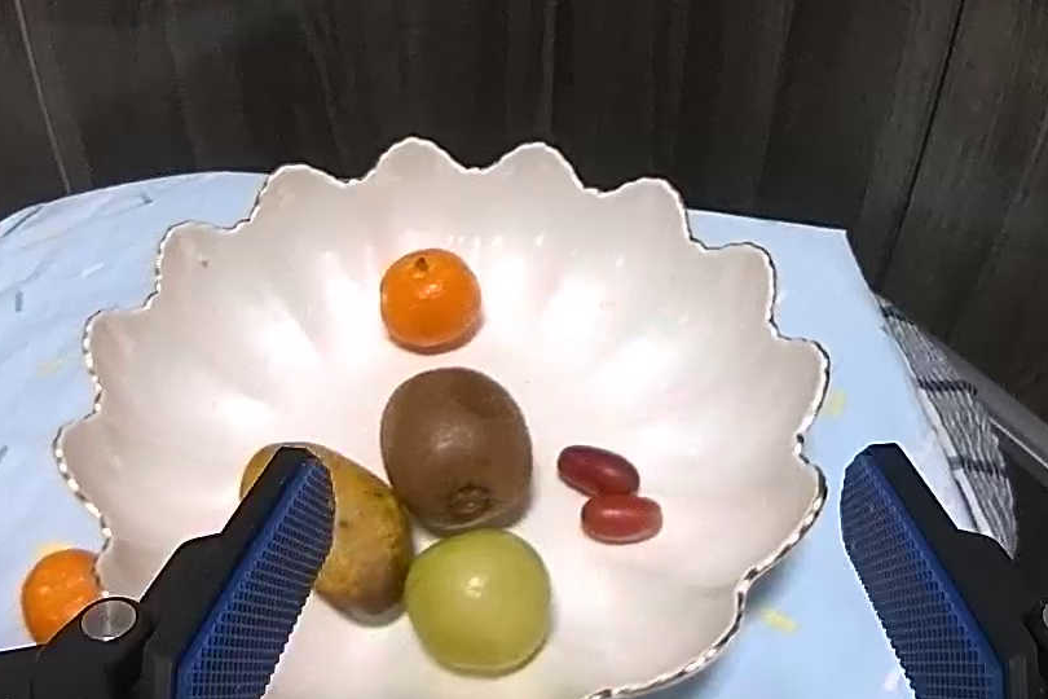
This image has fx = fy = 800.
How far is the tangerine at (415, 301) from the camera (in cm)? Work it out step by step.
Real size ≈ 4.6 cm
Edge pixels: (379, 301), (481, 301)
Size in the image = 481 − 379 = 102 px
Depth = focal length × real size ÷ size in the image = 800 × 4.6 ÷ 102 = 36.1 cm
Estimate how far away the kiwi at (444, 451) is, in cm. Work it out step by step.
Real size ≈ 5.3 cm
Edge pixels: (382, 462), (529, 438)
Size in the image = √((529 − 382)² + (462 − 438)²) = 149 px
Depth = focal length × real size ÷ size in the image = 800 × 5.3 ÷ 149 = 28.5 cm
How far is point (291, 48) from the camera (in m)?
0.573
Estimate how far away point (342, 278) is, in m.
0.368
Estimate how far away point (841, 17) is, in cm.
43.8
